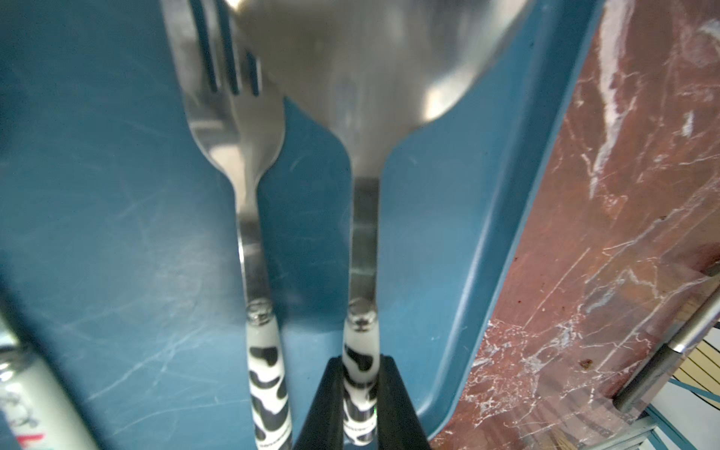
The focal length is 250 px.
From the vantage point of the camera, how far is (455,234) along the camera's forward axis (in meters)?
0.107

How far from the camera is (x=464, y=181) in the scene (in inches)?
3.86

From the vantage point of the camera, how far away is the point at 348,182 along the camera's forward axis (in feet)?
0.276

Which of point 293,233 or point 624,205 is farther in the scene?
point 624,205

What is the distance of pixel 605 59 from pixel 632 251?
0.415ft

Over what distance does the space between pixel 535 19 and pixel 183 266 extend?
134 millimetres

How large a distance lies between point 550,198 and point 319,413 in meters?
0.132

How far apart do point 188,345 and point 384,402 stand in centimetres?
7.2

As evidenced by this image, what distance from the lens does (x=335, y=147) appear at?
0.078 meters

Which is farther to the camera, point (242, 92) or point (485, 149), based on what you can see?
point (485, 149)

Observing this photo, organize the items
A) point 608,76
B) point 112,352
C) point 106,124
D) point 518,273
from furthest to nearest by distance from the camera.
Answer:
1. point 518,273
2. point 608,76
3. point 112,352
4. point 106,124

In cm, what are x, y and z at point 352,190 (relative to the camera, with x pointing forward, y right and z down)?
(8.5, -0.2, -1.1)

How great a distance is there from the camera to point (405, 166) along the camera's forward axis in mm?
88

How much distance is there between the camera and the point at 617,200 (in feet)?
0.451

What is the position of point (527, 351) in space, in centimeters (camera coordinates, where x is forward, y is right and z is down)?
(17.7, 11.8, 8.4)

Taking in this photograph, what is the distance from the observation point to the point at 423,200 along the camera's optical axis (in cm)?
9.6

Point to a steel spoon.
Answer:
(364, 218)

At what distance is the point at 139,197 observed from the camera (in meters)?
0.068

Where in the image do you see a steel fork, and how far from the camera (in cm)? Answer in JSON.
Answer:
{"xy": [250, 218], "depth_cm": 7.7}

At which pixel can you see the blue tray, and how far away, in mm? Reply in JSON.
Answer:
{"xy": [98, 195], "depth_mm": 66}
